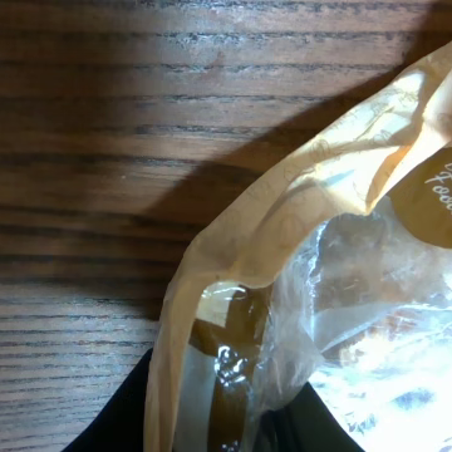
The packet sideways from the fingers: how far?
Right: 4.6 centimetres.
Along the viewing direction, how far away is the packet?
9.7 centimetres.
